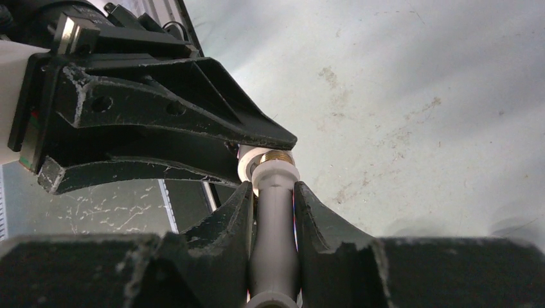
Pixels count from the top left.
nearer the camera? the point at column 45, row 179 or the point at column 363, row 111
The point at column 45, row 179 is nearer the lens.
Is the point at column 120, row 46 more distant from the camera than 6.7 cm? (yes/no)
Yes
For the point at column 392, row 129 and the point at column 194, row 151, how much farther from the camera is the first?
The gap is 18.6 cm.
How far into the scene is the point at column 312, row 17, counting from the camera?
Roughly 42.8 cm.
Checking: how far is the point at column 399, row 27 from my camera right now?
Looks like 38.6 cm.
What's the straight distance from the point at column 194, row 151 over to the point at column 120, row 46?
Around 7.1 cm.
